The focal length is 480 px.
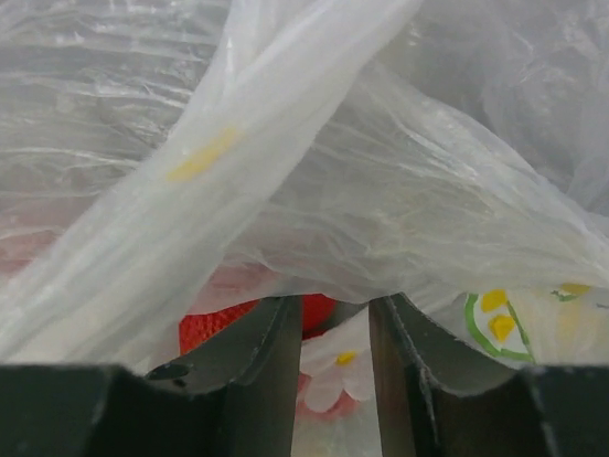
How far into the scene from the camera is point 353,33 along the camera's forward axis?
0.168 metres

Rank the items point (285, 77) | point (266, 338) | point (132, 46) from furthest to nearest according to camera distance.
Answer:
1. point (132, 46)
2. point (285, 77)
3. point (266, 338)

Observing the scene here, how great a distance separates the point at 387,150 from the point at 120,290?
104 mm

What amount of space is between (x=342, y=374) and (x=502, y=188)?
0.301ft

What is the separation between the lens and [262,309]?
10.9 centimetres

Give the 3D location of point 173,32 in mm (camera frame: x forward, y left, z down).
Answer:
(207, 55, -83)

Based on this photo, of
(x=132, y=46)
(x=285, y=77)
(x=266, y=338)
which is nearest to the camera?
(x=266, y=338)

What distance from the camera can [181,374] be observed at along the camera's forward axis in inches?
2.95

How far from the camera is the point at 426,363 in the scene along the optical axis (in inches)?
3.03

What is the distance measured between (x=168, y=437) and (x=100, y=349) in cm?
12.9

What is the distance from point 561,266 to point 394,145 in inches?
3.01

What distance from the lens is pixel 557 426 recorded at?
0.030 metres

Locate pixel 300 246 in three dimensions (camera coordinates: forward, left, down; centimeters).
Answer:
(18.1, 0.1, 0.7)

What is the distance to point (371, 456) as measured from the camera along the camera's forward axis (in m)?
0.197

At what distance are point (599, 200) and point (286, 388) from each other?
0.160 meters

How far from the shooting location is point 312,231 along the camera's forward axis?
0.593ft

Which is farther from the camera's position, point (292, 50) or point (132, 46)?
point (132, 46)

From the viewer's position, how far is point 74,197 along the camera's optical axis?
0.209m

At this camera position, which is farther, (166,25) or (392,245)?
(166,25)

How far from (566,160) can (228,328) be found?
0.165 m

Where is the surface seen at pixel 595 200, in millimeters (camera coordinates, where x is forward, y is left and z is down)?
(189, -121, -12)

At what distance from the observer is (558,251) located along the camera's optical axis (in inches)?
6.57
